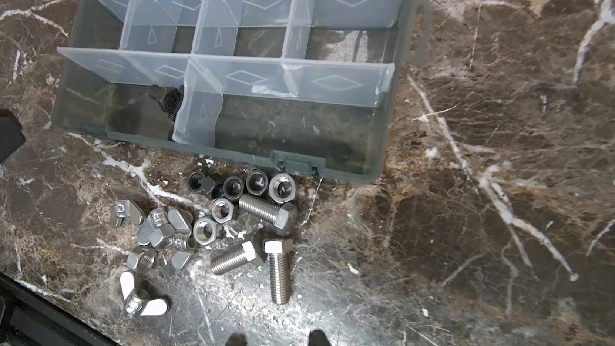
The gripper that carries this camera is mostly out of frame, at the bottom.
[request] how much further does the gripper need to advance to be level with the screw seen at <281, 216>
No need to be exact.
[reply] About 11 centimetres along the axis.
